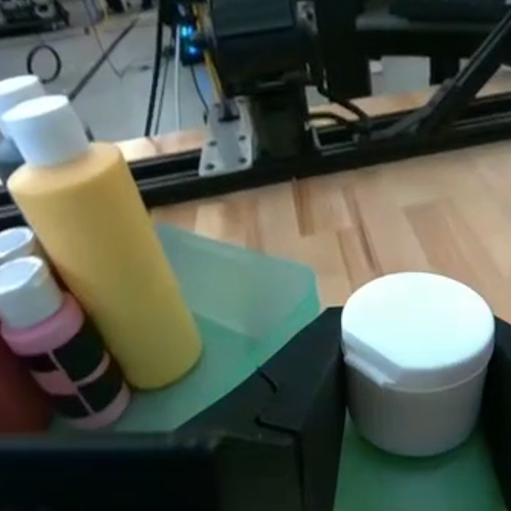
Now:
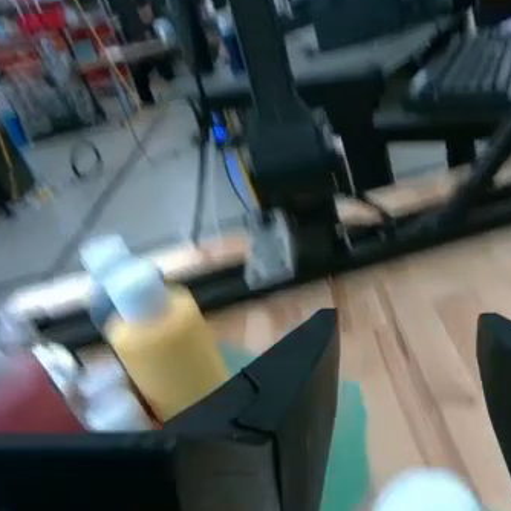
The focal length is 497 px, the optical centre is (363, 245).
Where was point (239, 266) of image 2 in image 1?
[193, 160]
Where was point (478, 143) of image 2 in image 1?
[463, 60]
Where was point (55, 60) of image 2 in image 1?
out of view
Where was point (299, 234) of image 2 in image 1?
[262, 125]
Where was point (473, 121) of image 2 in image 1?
[463, 30]
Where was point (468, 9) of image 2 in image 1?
out of view
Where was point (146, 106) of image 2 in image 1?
[113, 13]
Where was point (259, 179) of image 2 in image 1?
[220, 56]
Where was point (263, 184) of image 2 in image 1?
[225, 61]
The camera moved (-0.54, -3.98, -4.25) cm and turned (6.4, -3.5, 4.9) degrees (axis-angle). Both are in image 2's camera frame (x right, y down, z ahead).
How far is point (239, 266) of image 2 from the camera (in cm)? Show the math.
Match in image 1: (193, 160)
Lens distortion: small
With the camera's turn undone = (193, 160) rotated by (-6.4, 3.5, -4.9) degrees = (224, 230)
Shift in y = 230 - 266 = -36 px
Pixels from centre = 230 - 245 = -15 px
Depth = (focal length * move down - pixels from centre * move ahead) / shift = (497 * (-3.98) - (-15) * (-4.25)) / (-36) = (-1978.06 - 63.75) / (-36) = -2041.81 / (-36) = 56.7 cm
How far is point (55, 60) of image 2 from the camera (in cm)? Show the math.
Match in image 1: out of view, so can't triangulate
Estimated depth ~ 433.9 cm
